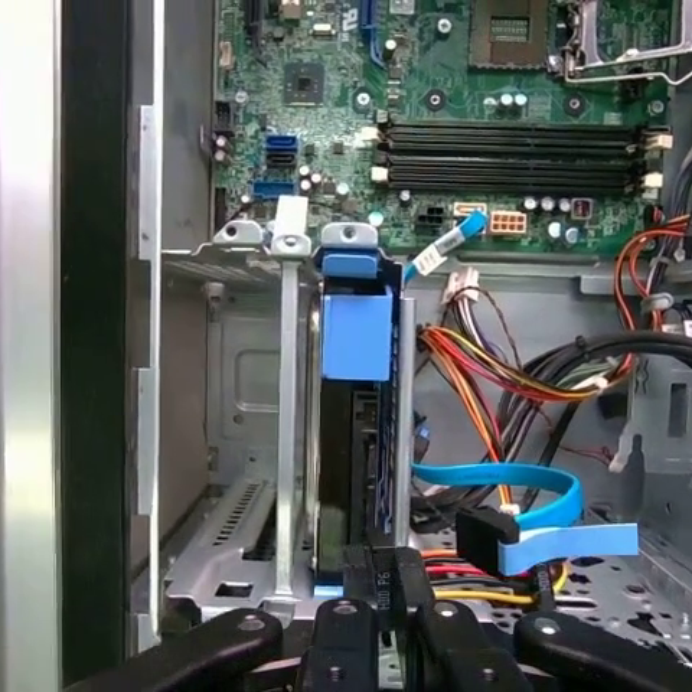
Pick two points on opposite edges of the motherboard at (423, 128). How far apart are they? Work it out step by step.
Actual size ≈ 23.7 cm
Edge pixels: (214, 128), (663, 128)
Size in pixels = 663 - 214 = 449 px
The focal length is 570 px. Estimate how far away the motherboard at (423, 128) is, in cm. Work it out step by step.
Distance from the camera = focal length · actual size / size in pixels = 570 · 23.7 / 449 = 30.1 cm
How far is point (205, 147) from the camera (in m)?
0.302
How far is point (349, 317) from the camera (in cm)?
17.7
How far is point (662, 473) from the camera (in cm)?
27.5
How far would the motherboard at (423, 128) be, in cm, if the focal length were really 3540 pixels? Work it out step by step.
Distance from the camera = focal length · actual size / size in pixels = 3540 · 23.7 / 449 = 186.9 cm
